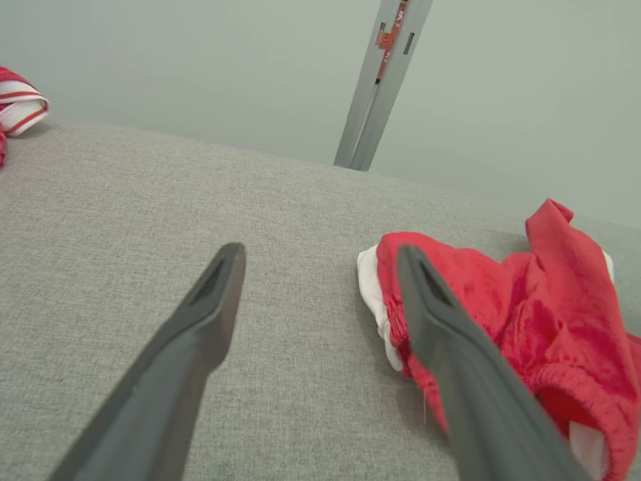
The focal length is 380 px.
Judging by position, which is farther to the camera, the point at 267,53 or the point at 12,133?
the point at 267,53

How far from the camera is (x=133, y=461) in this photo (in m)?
0.055

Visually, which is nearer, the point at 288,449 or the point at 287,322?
the point at 288,449

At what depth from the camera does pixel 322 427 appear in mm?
184

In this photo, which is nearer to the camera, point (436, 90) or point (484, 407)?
point (484, 407)

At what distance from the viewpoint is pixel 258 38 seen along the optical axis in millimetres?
595

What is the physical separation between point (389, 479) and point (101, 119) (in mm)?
697

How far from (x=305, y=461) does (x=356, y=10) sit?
62.9 cm

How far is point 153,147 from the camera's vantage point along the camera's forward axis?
0.368 metres

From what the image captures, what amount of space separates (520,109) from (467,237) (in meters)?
0.504

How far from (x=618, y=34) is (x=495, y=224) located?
55.2cm

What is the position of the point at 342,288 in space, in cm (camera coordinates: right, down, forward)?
(1.6, 3.3, 26.1)

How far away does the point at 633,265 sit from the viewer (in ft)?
1.369

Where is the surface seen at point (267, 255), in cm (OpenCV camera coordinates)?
(-3.7, 1.0, 26.7)

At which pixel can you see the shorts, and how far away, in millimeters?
(557, 326), 213 millimeters

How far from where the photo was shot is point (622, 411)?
0.589ft

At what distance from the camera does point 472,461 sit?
0.061 meters

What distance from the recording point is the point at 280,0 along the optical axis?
56.8 cm
